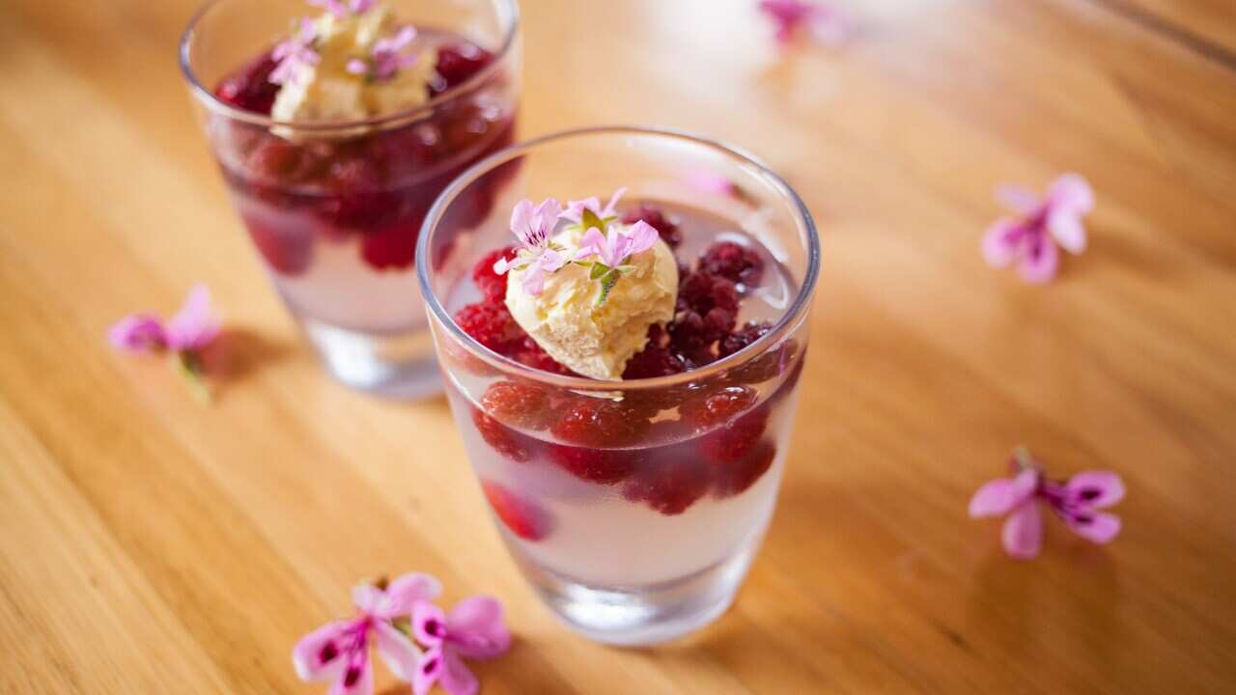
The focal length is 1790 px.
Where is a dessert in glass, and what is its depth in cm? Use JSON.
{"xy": [625, 365], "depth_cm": 37.1}
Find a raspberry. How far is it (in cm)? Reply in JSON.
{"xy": [599, 423], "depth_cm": 35.7}
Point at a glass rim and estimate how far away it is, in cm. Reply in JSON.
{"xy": [617, 385], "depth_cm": 34.8}
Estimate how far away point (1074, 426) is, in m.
0.457
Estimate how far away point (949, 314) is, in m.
0.491
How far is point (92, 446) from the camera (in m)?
0.465
